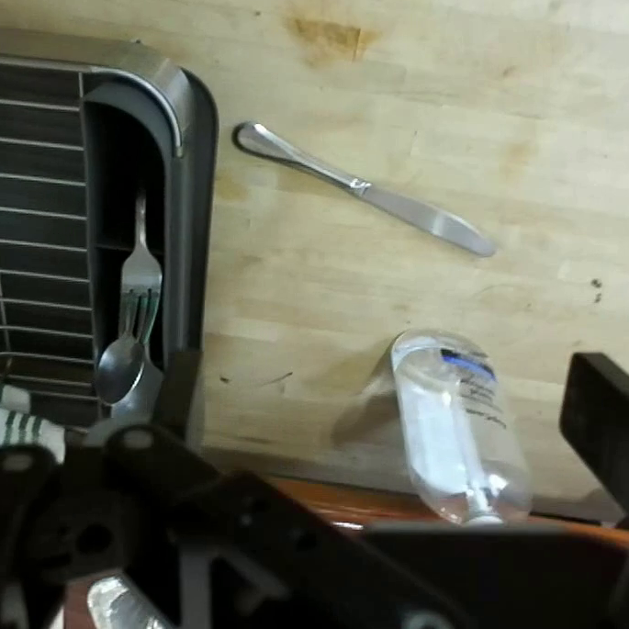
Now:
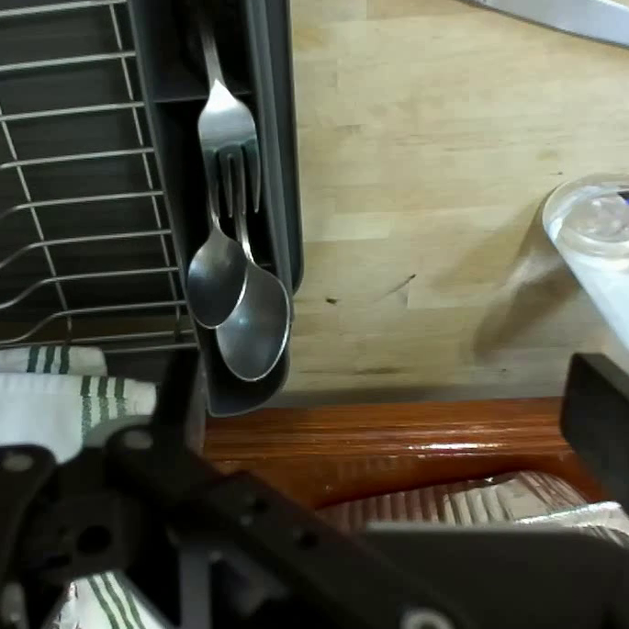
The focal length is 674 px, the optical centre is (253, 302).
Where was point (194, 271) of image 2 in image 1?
[104, 360]
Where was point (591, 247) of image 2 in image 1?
[424, 381]
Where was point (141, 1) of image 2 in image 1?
[96, 185]
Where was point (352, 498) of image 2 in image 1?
hidden
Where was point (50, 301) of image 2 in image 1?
out of view
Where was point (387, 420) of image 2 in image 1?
hidden
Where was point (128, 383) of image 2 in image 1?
[44, 422]
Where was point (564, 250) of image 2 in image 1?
[400, 380]
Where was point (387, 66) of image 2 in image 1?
[287, 222]
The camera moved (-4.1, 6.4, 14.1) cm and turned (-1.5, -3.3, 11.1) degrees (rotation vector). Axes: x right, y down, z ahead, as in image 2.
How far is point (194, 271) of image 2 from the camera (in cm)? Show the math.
Match in image 1: (104, 360)
Lens distortion: small
With the camera's turn undone = (104, 360) rotated by (1.5, 3.3, -11.1) degrees = (156, 365)
Shift in y = 365 - 271 = 94 px
Pixels from centre = 365 - 302 = 63 px
Depth = (focal length × move down - pixels from centre × move ahead) / shift = (674 × 6.4 - 63 × 14.1) / 94 = (4313.6 - 888.3) / 94 = 3425.3 / 94 = 36.4 cm
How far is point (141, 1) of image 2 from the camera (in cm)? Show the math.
Match in image 1: (96, 185)
Lens distortion: small
With the camera's turn undone = (96, 185) rotated by (1.5, 3.3, -11.1) degrees = (115, 197)
Shift in y = 197 - 1 = 196 px
Pixels from centre = 197 - 302 = -105 px
Depth = (focal length × move down - pixels from centre × move ahead) / shift = (674 × 6.4 - (-105) × 14.1) / 196 = (4313.6 - (-1480.5)) / 196 = 5794.1 / 196 = 29.6 cm
